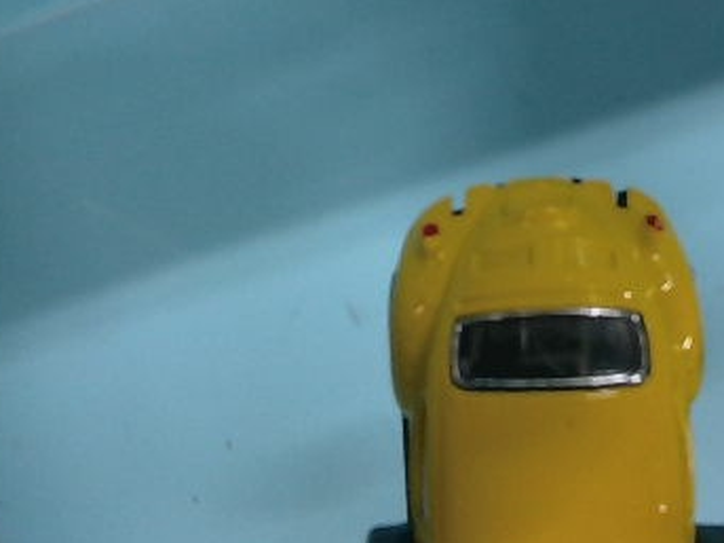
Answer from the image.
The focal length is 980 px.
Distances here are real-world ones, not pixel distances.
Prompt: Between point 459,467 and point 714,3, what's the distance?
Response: 12.1 cm

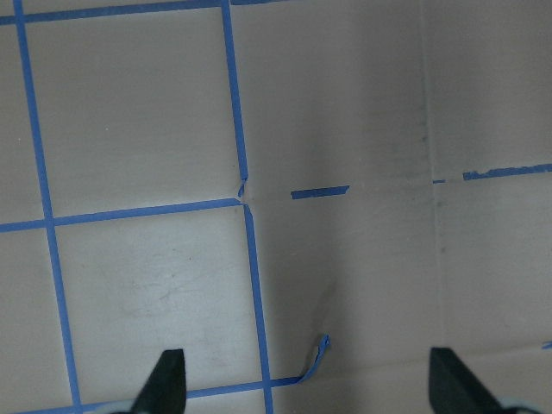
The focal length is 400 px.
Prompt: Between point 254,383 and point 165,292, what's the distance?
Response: 16.6 cm

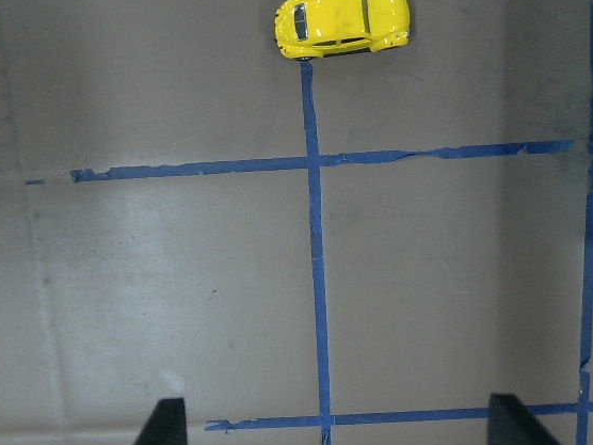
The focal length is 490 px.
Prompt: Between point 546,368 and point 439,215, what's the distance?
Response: 17.7 cm

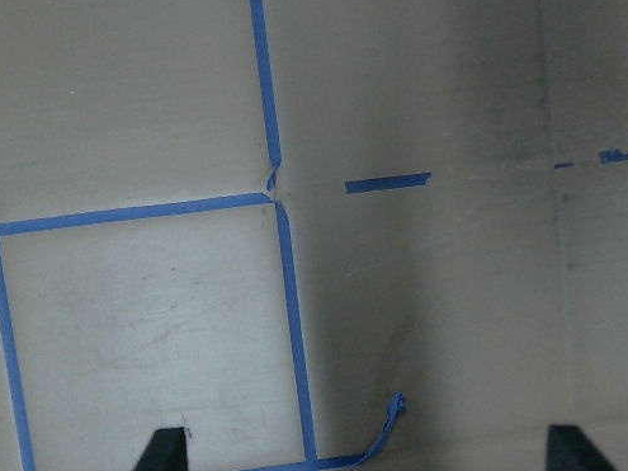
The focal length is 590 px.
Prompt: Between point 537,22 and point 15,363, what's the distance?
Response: 53.2 cm

